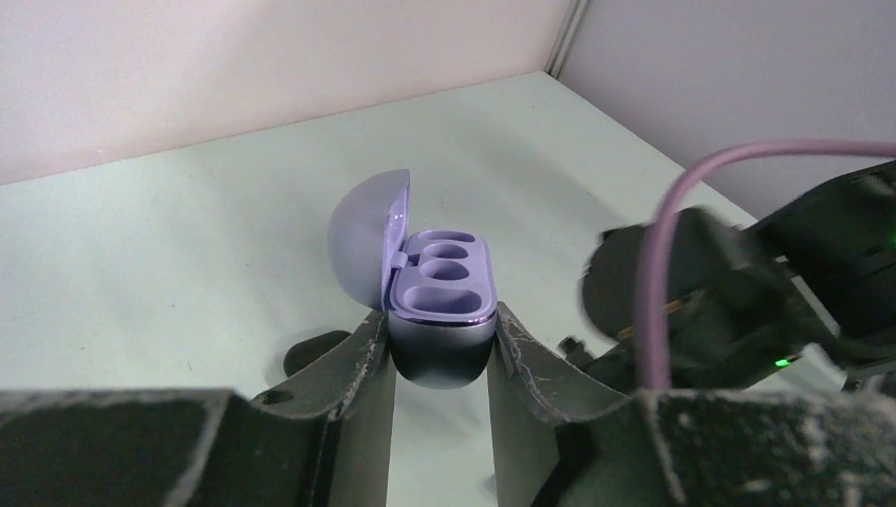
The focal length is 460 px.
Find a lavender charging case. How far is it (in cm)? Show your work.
Pixel: (418, 277)
Edge pixels: (358, 184), (483, 368)
Span in pixels = sqrt((483 - 358)**2 + (368 - 184)**2) = 222 px
Real span ~ 5.7 cm
Depth = focal length * real span / span in pixels = 460 * 5.7 / 222 = 11.8 cm
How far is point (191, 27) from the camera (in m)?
0.487
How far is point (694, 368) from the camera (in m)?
0.202
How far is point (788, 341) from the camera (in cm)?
19.9
